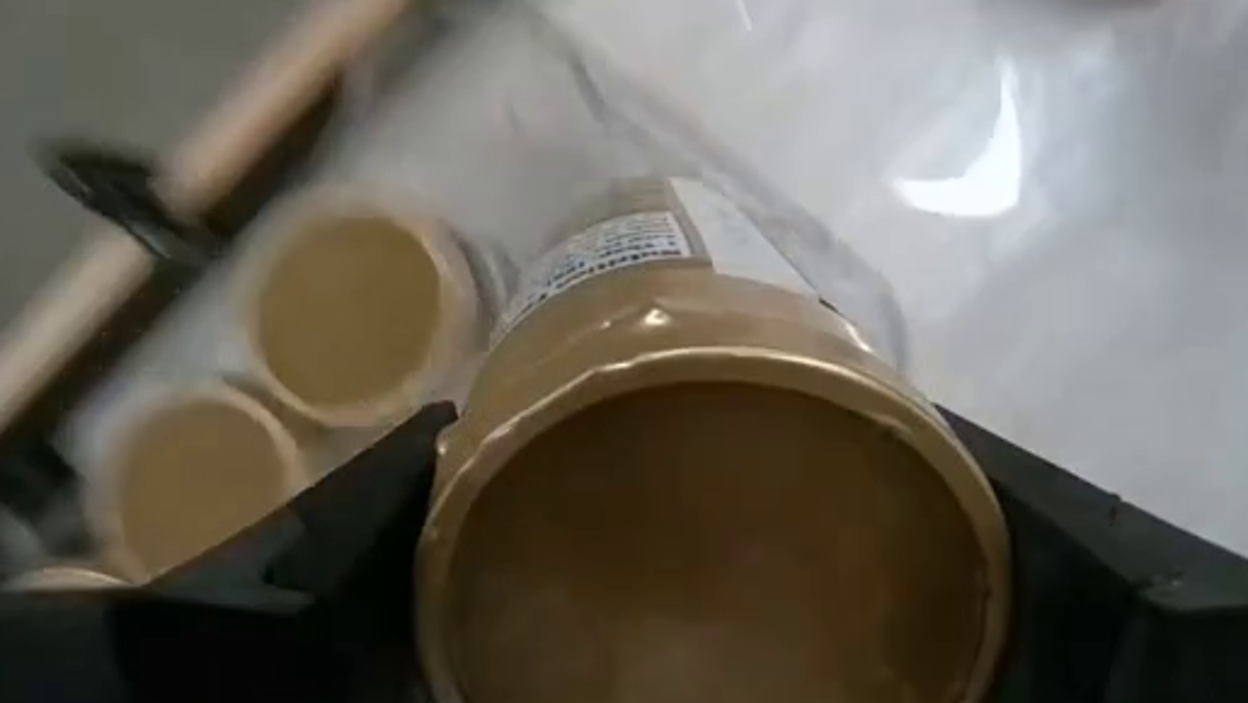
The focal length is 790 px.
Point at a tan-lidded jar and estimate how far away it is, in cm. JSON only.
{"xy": [359, 306], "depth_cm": 20.6}
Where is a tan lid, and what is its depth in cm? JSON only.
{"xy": [204, 469], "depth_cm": 20.8}
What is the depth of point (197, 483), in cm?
20.8
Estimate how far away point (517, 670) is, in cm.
8.3
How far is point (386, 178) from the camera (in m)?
0.319
